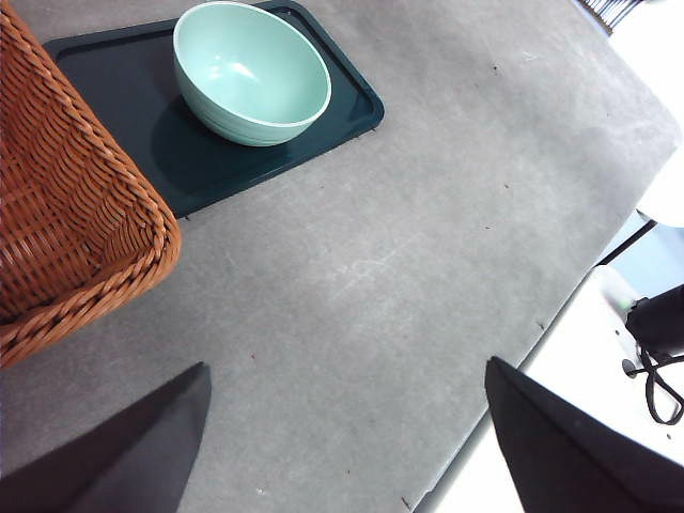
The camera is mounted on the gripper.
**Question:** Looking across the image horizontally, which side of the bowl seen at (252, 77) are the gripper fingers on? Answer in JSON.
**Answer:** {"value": "right"}

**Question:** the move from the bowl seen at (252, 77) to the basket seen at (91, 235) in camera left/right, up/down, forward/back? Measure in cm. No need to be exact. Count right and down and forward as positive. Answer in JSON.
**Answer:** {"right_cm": -7, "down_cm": 15, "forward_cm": -13}

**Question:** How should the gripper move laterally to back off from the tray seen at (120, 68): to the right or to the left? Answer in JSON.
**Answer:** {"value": "right"}

